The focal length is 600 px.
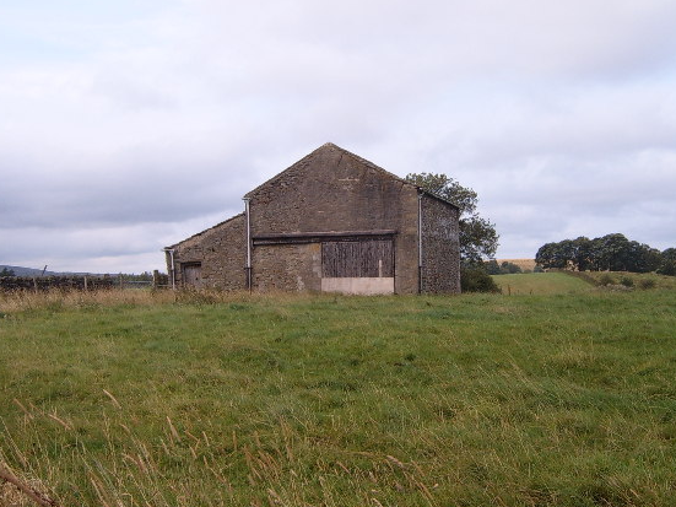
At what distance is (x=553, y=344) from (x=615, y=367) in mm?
1754

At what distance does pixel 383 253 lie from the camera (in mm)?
25388

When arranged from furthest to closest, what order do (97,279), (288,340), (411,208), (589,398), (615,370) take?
(97,279), (411,208), (288,340), (615,370), (589,398)

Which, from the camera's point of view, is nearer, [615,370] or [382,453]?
[382,453]

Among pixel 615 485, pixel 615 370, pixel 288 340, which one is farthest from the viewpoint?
pixel 288 340

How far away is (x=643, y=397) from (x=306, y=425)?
4.10 meters

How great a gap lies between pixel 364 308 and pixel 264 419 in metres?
10.4

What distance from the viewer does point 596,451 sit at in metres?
5.56

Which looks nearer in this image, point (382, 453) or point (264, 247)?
point (382, 453)

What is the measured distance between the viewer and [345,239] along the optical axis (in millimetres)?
25814

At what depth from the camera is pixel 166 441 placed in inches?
270

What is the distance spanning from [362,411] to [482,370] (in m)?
2.43

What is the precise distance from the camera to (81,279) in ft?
104

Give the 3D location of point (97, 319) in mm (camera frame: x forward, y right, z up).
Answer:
(15765, -6175, -1703)

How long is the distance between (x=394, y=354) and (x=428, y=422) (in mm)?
3386

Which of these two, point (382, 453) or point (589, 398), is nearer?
point (382, 453)

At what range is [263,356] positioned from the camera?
10724 mm

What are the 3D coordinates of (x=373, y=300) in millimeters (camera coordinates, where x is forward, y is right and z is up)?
(21369, 1264, -1651)

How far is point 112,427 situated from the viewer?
730cm

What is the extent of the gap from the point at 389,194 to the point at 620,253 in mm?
48224

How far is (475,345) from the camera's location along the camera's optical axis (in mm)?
10527

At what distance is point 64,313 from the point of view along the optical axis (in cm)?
1771

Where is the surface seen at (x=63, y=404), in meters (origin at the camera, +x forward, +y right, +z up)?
(8.38, -3.74, -2.06)
